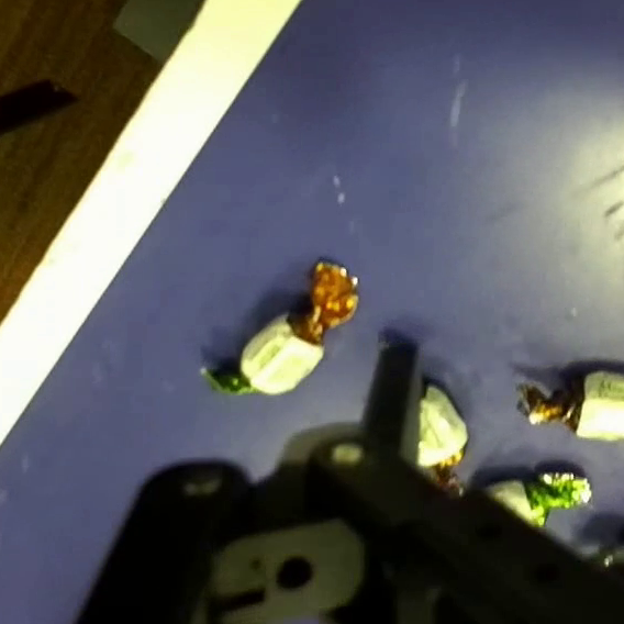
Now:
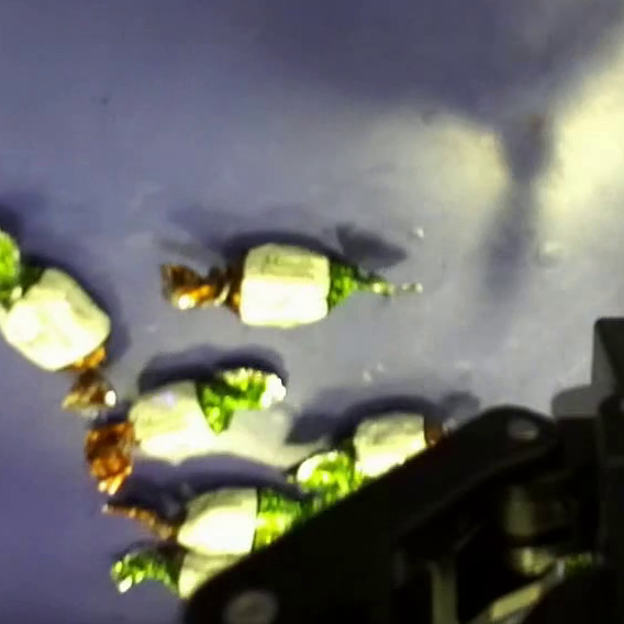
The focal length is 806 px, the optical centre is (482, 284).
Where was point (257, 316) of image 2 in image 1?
[590, 431]
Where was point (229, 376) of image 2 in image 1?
[548, 478]
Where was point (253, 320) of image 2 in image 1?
[585, 433]
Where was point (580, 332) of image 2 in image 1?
out of view
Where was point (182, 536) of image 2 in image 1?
hidden
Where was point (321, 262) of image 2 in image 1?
out of view
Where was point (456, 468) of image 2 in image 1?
on the gripper
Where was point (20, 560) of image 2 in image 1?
hidden
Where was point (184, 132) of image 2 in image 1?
[547, 283]
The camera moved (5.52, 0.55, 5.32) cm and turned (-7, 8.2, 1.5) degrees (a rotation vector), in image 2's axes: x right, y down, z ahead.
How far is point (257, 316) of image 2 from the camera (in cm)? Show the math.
Match in image 1: (590, 431)
Lens distortion: small
Without the rotation = (590, 431) rotated by (7, -8.2, -1.5) degrees = (476, 329)
Parallax in x = 476 − 257 = 219 px
Pixels from centre = 476 − 482 = -6 px
Depth = (focal length × move right − pixels from centre × move ahead) / parallax = (806 × 5.52 − (-6) × 5.32) / 219 = (4449.12 − (-31.92)) / 219 = 4481.04 / 219 = 20.5 cm
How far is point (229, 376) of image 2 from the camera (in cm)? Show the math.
Match in image 1: (548, 478)
Lens distortion: small
Without the rotation = (548, 478) rotated by (7, -8.2, -1.5) degrees = (436, 376)
Parallax in x = 436 − 229 = 207 px
Pixels from centre = 436 − 482 = -46 px
Depth = (focal length × move right − pixels from centre × move ahead) / parallax = (806 × 5.52 − (-46) × 5.32) / 207 = (4449.12 − (-244.72)) / 207 = 4693.84 / 207 = 22.7 cm
